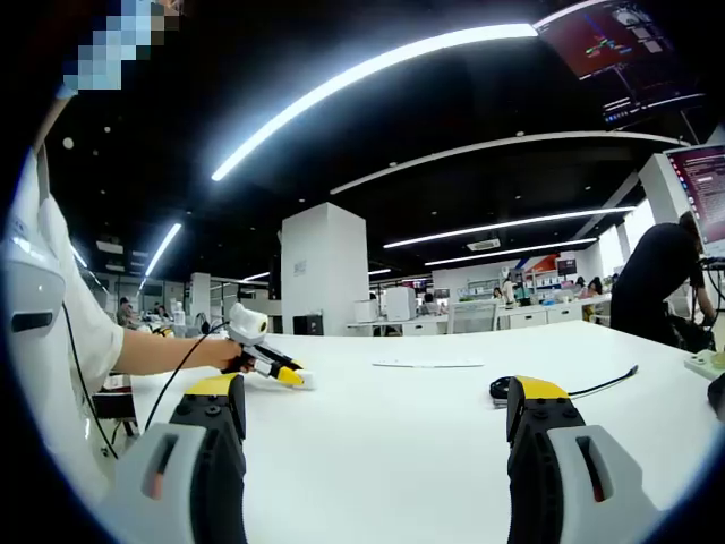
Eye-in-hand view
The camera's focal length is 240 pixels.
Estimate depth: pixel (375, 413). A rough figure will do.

0.3 m.

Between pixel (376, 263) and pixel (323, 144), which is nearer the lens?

Pixel (323, 144).

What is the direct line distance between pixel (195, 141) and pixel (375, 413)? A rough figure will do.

3.1 m.

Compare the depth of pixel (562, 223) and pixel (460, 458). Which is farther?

Pixel (562, 223).

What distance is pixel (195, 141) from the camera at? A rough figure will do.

1.8 m.

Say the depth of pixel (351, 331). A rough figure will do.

3.2 m.

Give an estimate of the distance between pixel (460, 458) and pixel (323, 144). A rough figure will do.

2.9 m.

